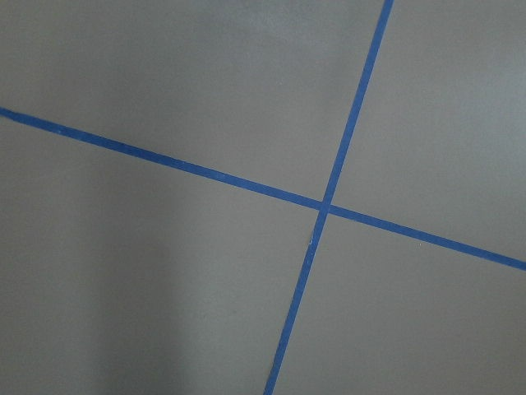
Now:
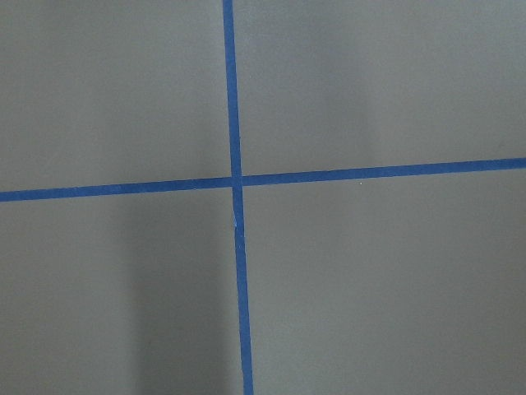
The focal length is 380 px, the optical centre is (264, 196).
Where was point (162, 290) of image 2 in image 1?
[230, 276]
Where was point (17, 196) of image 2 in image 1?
[126, 149]
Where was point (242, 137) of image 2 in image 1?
[343, 172]
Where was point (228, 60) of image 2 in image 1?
[356, 101]
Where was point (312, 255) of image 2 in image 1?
[362, 288]
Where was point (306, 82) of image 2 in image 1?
[411, 146]
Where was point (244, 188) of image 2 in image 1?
[329, 215]
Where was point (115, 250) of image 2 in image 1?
[201, 229]
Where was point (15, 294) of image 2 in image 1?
[95, 237]
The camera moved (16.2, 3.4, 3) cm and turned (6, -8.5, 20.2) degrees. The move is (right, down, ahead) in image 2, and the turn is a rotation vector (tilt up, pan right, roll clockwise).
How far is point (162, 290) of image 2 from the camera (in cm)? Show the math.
In image 1: (230, 276)
Lens distortion: small
With the camera's turn undone = (230, 276) rotated by (-6, 8.5, -20.2) degrees = (323, 315)
Shift in x = 323 − 162 = 161 px
Pixels from centre = 323 − 264 = 59 px
Depth = (focal length × move right − pixels from centre × move ahead) / shift = (380 × 16.2 − 59 × 3) / 161 = (6156 − 177) / 161 = 5979 / 161 = 37.1 cm
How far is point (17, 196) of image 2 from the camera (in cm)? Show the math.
In image 1: (126, 149)
Lens distortion: small
With the camera's turn undone = (126, 149) rotated by (-6, 8.5, -20.2) degrees = (186, 228)
Shift in x = 186 − 17 = 169 px
Pixels from centre = 186 − 264 = -78 px
Depth = (focal length × move right − pixels from centre × move ahead) / shift = (380 × 16.2 − (-78) × 3) / 169 = (6156 − (-234)) / 169 = 6390 / 169 = 37.8 cm
